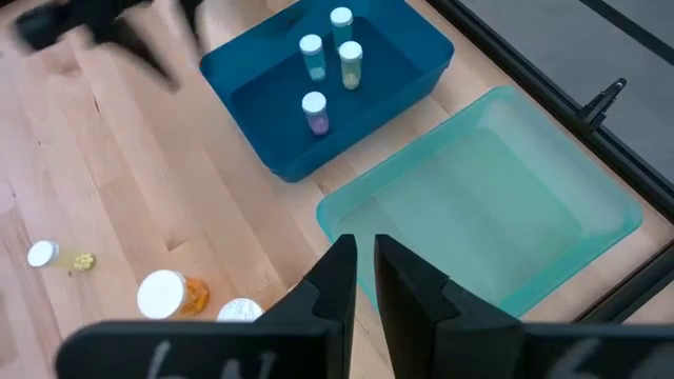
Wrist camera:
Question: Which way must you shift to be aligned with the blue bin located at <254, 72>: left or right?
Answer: The answer is left.

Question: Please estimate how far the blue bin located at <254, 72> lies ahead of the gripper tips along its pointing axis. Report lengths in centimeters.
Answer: Still 39.2 cm.

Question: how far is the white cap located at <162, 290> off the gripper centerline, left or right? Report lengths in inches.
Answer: Roughly 6.7 in to the left for the white cap located at <162, 290>.

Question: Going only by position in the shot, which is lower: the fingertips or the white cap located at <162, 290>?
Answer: The white cap located at <162, 290> is lower in the shot.

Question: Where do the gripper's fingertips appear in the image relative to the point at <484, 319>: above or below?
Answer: In the image, the gripper's fingertips are above the point at <484, 319>.

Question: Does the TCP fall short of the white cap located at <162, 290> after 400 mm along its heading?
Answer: no

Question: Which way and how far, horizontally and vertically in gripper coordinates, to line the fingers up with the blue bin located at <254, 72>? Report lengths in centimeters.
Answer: The sideways and vertical offset from the gripper's axis to the blue bin located at <254, 72> is 12.4 cm to the left and 4.4 cm up.

